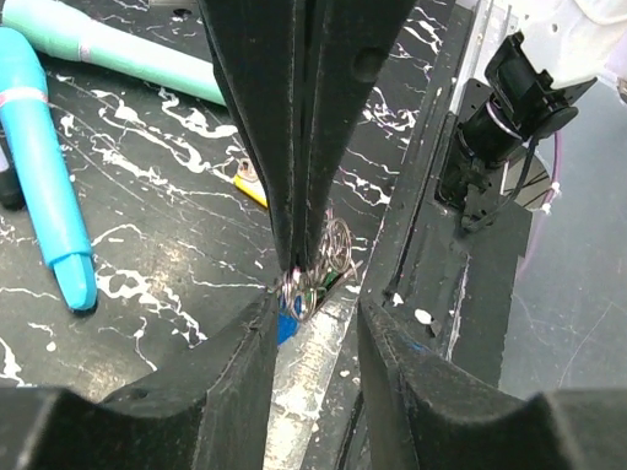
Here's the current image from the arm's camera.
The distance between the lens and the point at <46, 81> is 39.2 centimetres.
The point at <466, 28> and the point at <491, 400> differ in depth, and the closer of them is the point at <491, 400>.
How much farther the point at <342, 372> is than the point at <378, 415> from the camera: 29.8 centimetres.
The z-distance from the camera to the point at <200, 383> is 7.9 centimetres.
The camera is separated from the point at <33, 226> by 34.8 centimetres.
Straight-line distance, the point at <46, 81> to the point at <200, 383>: 39.8 centimetres.
